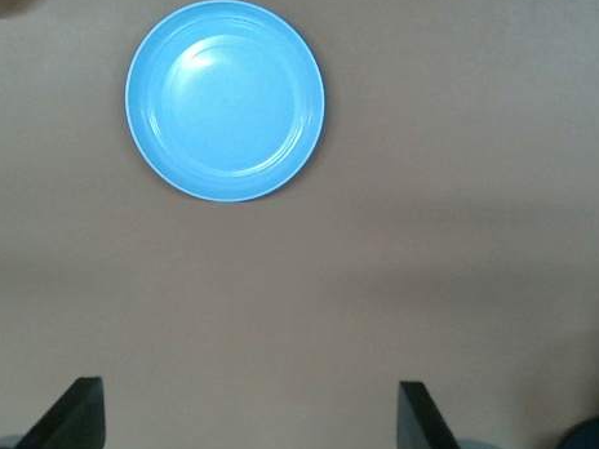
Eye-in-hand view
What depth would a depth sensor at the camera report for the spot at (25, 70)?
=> about 504mm
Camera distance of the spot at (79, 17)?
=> about 493mm
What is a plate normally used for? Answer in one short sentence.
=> It is normally used for serving or holding food.
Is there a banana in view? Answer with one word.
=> No
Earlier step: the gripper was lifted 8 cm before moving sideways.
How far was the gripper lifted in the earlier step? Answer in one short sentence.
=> The gripper was lifted 8 cm.
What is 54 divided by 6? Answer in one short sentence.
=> 54 divided by 6 is 9.
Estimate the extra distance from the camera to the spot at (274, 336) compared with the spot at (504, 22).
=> about 78mm
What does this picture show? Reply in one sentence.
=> A round blue plate lies on a plain greyish-beige surface, with two dark gripper fingers visible at the bottom edge.
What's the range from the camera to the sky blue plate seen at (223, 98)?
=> about 512mm
